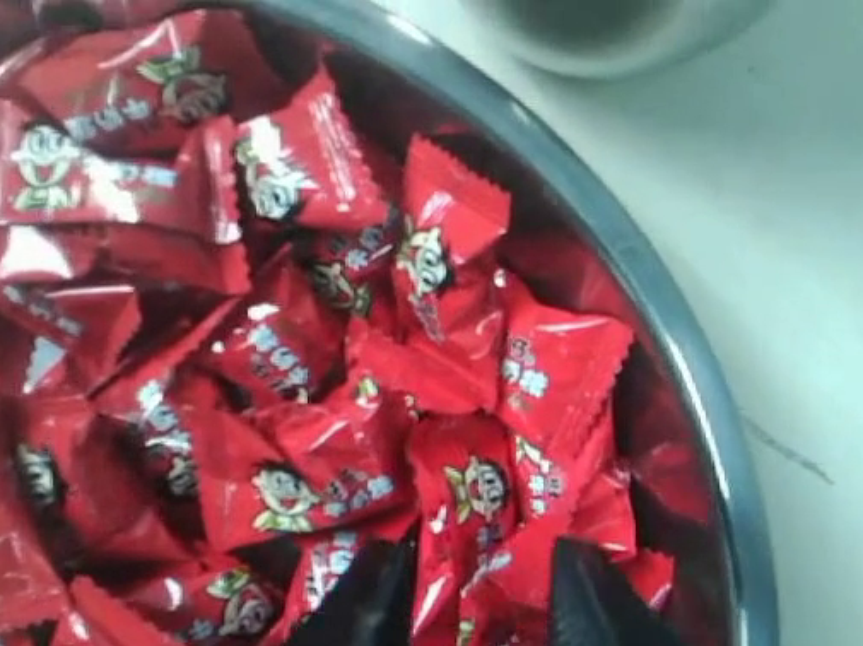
how far till the fingertips are even with the small steel cup near column 609, row 26
Round it.
About 5 cm.

Say the move that gets the fingers lined up with the small steel cup near column 609, row 26. Round it.
Right: 2 cm / up: 8 cm.

